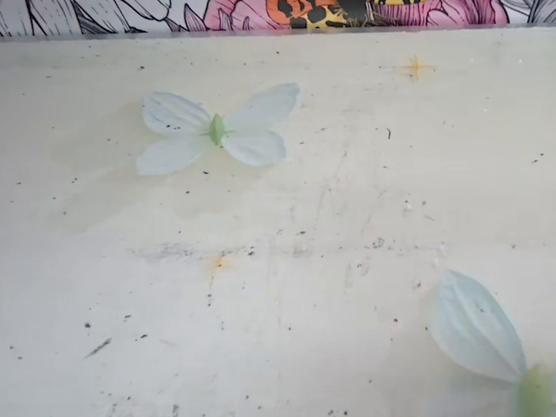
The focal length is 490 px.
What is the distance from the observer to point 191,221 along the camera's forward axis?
28.2 centimetres

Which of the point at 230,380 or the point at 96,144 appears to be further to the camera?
the point at 96,144

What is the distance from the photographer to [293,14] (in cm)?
43.8

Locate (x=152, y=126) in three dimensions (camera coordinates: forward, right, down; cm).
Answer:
(34.6, -7.4, -4.9)

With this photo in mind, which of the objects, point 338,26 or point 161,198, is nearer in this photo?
point 161,198

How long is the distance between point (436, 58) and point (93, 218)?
0.245 metres

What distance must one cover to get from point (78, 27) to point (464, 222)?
0.391 metres

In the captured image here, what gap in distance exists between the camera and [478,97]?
1.012ft

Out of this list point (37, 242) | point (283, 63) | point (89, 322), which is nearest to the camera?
point (89, 322)

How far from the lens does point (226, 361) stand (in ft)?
0.727

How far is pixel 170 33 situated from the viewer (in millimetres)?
471

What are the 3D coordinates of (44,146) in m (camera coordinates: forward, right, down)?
(0.350, -0.135, -0.036)

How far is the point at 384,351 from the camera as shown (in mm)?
206

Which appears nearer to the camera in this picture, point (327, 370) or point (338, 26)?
point (327, 370)

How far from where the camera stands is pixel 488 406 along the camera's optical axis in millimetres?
179

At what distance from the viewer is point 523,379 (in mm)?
182

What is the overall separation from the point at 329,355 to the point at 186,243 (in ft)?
0.327

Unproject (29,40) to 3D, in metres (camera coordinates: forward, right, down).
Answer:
(0.498, -0.203, -0.137)

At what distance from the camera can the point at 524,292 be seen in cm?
20.7

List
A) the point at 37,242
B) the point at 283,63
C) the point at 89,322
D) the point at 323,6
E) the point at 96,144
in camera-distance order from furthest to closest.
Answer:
the point at 323,6
the point at 283,63
the point at 96,144
the point at 37,242
the point at 89,322

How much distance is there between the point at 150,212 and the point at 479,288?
0.592 feet

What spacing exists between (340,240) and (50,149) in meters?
0.198

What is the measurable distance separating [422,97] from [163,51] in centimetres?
20.6
